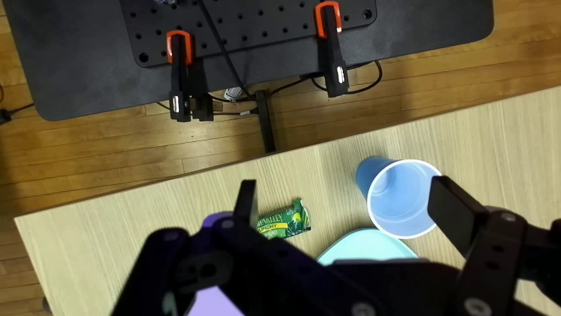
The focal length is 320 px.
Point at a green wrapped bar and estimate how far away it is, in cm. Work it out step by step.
Position in the image: (283, 224)
Edge pixels: (277, 211), (290, 236)
Span in the image = √((290 - 277)² + (236 - 211)²) = 28 px
Physical span ≈ 4.2 cm
Distance = focal length · physical span / span in the image = 320 · 4.2 / 28 = 48.0 cm
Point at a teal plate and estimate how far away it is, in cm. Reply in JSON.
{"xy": [368, 245], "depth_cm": 49.2}
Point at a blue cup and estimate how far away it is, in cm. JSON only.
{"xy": [400, 197], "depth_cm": 43.8}
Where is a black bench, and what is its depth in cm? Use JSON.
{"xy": [88, 79], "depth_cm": 41.1}
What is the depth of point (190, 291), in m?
0.10
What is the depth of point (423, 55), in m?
1.19
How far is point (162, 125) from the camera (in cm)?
120.9
